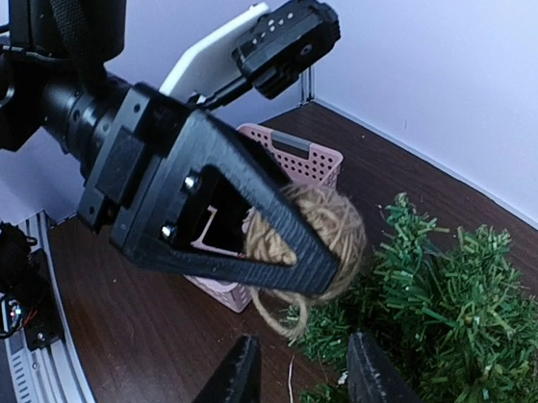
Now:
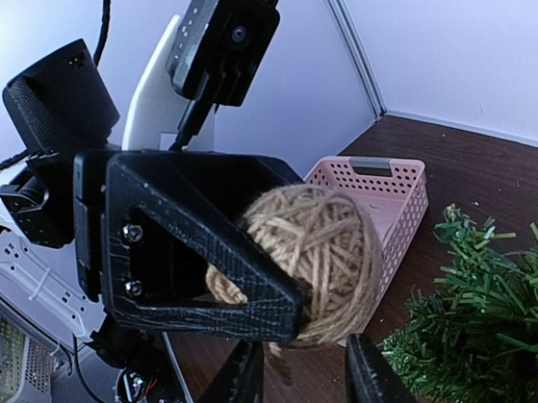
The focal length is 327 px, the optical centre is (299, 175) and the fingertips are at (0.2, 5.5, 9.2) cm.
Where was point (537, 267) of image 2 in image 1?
[454, 264]
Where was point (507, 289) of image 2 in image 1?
[432, 274]
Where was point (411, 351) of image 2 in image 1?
[329, 316]
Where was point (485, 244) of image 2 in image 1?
[425, 232]
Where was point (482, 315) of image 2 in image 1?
[404, 293]
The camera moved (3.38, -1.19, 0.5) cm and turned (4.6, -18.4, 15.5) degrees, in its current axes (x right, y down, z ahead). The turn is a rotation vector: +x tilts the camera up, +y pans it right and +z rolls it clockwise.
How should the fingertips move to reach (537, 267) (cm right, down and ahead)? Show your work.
In image 1: (454, 264)
Lens distortion: too large to triangulate
Estimated depth ≈ 11.0 cm
Right of the camera ≈ 10.2 cm
Down from the camera ≈ 3.9 cm
From the fingertips = (right, down, depth) - fingertips = (10.2, 3.9, 11.0) - (0.2, 5.5, 9.2) = (10.0, -1.6, 1.8) cm
Would closing now pinch that exact spot? no
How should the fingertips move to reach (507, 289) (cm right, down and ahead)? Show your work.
In image 1: (432, 274)
Lens distortion: too large to triangulate
Estimated depth ≈ 10.7 cm
Right of the camera ≈ 8.4 cm
Down from the camera ≈ 4.6 cm
From the fingertips = (right, down, depth) - fingertips = (8.4, 4.6, 10.7) - (0.2, 5.5, 9.2) = (8.2, -0.9, 1.5) cm
Would closing now pinch that exact spot? no
